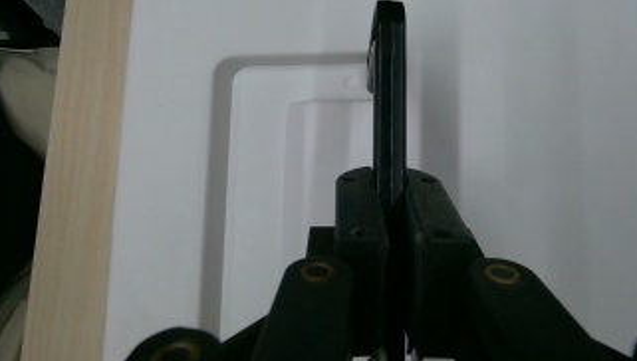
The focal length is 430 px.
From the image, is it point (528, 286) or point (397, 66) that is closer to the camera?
point (528, 286)

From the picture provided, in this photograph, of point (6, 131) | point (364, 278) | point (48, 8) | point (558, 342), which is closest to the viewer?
point (558, 342)

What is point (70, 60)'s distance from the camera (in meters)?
0.326

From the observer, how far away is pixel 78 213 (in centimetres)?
31.3

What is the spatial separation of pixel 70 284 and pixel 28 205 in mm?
134

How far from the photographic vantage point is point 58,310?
12.07 inches

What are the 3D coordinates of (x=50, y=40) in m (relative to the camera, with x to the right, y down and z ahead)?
(-0.316, -0.166, 0.521)

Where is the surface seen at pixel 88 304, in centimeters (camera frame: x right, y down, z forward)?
(-15.7, 8.5, 30.5)

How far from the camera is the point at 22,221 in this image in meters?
0.395

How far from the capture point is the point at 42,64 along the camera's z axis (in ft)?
1.348

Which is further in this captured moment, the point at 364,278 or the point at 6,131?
the point at 6,131

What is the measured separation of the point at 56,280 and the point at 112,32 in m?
0.183

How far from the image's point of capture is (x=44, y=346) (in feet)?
1.000

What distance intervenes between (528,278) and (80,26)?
36.0 cm

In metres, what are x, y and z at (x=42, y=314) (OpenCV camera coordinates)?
(-0.189, 0.092, 0.307)

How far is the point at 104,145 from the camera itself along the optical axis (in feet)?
1.037

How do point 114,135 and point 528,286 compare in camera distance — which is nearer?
point 528,286

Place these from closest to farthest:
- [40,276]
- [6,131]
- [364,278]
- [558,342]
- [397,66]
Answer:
[558,342] < [364,278] < [397,66] < [40,276] < [6,131]

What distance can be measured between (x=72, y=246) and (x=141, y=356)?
29.3 centimetres

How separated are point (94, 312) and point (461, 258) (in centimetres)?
29.8

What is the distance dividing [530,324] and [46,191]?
0.341 metres

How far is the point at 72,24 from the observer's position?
329 millimetres

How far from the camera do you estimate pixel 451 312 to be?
7.9 centimetres
